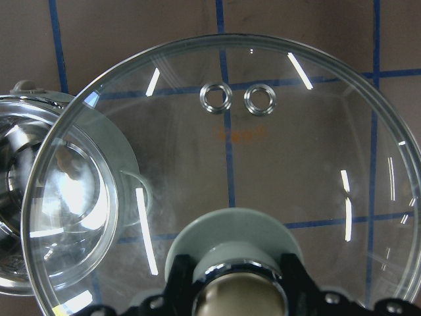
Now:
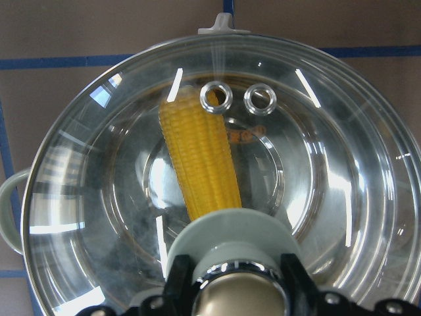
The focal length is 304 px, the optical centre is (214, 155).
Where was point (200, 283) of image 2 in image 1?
moved
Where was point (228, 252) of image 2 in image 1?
moved
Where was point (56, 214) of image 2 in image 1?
out of view
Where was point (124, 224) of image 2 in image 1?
out of view
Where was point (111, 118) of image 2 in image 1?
out of view
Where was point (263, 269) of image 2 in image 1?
moved
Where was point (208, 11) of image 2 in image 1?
[48, 72]
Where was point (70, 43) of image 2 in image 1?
out of view
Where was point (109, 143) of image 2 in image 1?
out of view
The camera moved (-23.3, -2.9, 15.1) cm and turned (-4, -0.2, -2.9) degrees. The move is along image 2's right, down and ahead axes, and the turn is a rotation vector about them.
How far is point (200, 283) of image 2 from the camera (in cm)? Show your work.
Match in image 1: it moved, so can't triangulate
Depth by eye ≈ 12.5 cm
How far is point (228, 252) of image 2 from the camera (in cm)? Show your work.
Match in image 1: it moved, so can't triangulate
Depth by eye ≈ 13.5 cm
